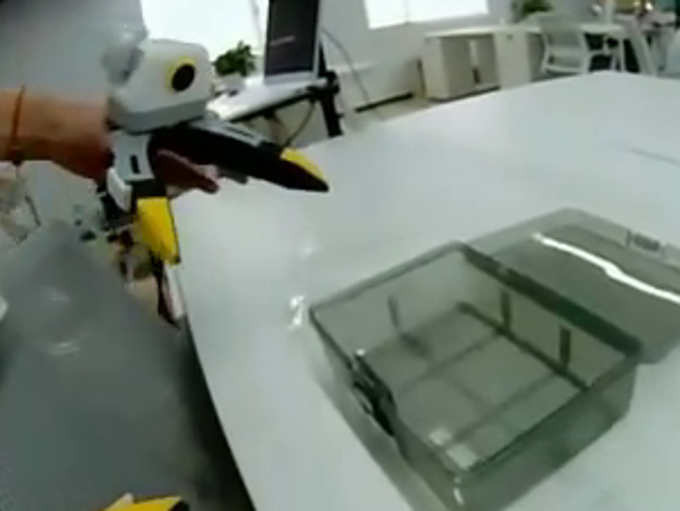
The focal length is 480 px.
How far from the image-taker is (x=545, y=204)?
45.3cm

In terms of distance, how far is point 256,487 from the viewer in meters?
0.241

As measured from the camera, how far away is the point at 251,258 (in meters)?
0.516

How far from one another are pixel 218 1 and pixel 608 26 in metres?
3.716

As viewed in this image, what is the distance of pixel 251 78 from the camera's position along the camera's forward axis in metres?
3.382

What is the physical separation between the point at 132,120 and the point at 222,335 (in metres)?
0.187

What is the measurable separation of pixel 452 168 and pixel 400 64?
5048mm

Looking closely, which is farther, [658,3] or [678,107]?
[658,3]

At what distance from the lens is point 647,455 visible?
0.182 m

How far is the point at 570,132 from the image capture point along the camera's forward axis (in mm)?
663

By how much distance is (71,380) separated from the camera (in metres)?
0.235

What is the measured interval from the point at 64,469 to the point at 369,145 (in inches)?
28.37

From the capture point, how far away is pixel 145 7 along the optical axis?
13.804ft

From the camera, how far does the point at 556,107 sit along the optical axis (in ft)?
2.710

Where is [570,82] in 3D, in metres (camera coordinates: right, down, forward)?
(0.558, -0.455, 1.054)

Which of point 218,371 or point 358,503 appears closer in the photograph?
point 358,503

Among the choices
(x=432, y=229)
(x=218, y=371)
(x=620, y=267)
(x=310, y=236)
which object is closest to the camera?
(x=620, y=267)

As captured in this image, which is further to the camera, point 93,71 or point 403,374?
point 93,71

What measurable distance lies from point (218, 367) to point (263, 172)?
157mm

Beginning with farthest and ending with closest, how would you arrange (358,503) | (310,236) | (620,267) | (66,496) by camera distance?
1. (310,236)
2. (620,267)
3. (358,503)
4. (66,496)

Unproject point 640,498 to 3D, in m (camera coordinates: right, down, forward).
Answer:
(0.131, 0.111, 0.164)

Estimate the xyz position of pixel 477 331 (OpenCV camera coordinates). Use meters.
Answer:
(0.091, 0.050, 0.306)

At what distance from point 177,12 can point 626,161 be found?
16.322 feet
